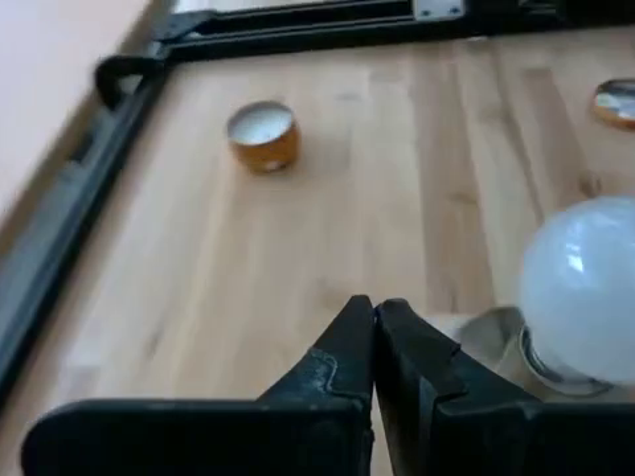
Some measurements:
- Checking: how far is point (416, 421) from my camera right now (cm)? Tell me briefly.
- Seen from the camera, point (416, 421) lies at a depth of 7cm.
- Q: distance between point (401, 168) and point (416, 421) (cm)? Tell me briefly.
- Between point (401, 168) and point (416, 421), the distance is 30cm.
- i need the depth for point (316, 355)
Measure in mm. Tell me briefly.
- From the viewpoint of this photo, point (316, 355) is 72mm away.
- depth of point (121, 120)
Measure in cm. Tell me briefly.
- Looking through the camera, point (121, 120) is about 44cm away.
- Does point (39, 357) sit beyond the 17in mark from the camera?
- no
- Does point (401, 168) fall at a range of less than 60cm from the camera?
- yes
